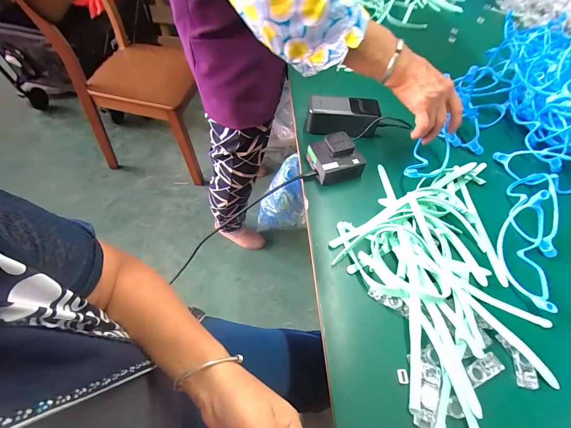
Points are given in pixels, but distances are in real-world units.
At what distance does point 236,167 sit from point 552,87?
0.702 metres

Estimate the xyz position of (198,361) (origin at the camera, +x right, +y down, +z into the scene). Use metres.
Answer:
(-0.083, 0.141, 0.266)

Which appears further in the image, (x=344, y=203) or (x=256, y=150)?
(x=256, y=150)

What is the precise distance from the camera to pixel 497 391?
0.317 metres

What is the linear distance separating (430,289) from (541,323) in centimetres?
15.3

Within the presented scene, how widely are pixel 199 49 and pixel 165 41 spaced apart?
1.730 metres

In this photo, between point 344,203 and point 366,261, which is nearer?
point 366,261

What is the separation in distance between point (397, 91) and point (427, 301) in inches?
12.56

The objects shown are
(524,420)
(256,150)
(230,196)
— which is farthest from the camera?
(230,196)

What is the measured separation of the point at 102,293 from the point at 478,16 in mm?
1214

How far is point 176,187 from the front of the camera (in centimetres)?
136.8

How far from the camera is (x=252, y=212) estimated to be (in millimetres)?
1284

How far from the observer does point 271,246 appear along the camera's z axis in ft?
3.921

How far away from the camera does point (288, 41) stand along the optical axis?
393 millimetres

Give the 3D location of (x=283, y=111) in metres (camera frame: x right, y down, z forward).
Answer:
(-0.010, -0.633, 1.716)

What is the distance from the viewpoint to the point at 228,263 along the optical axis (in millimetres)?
1143

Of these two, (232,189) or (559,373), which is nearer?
(559,373)

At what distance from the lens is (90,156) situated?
1.469m

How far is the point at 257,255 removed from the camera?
1.181 metres

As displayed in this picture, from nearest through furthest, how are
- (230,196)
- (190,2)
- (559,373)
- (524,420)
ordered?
1. (524,420)
2. (559,373)
3. (190,2)
4. (230,196)

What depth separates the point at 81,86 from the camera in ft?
3.366

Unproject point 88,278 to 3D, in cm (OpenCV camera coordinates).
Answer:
(-17.7, 5.8, 24.9)

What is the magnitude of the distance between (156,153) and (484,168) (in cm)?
143.1
